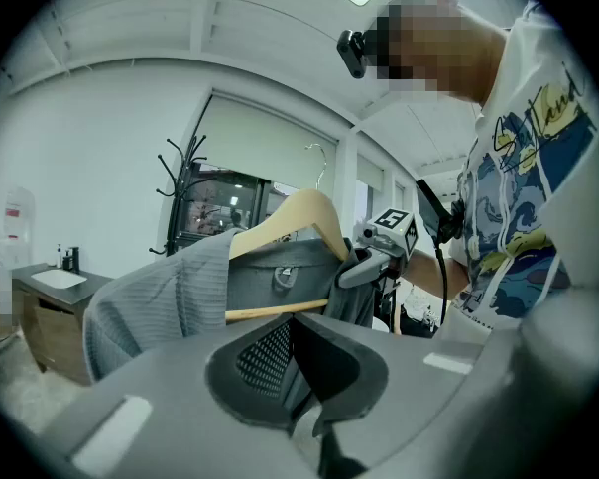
Prompt: Could you work out the distance between the spot at (278, 159) and the spot at (294, 207)?
A) 1.33 m B) 2.51 m C) 0.38 m D) 0.71 m
Response: A

Prompt: 0.59 m: is the spot at (302, 187) farther than that from the camera?
A) Yes B) No
Response: A

Prompt: Where along the depth axis is the spot at (294, 207), counting from the camera?
A) 0.17 m B) 0.34 m
Response: A

Prompt: camera to the spot at (318, 255) distance pls
A) 0.21 m B) 0.79 m C) 0.41 m D) 0.11 m
Response: A

Prompt: Looking at this photo, what's the depth of the spot at (323, 199)?
A) 0.05 m B) 0.19 m C) 0.10 m
Response: B

Prompt: Find the depth of the spot at (417, 139).
A) 1.44 m B) 0.72 m
Response: A

Prompt: In this image, is the spot at (278, 159) over 2 m away from the camera?
A) No B) Yes
Response: A

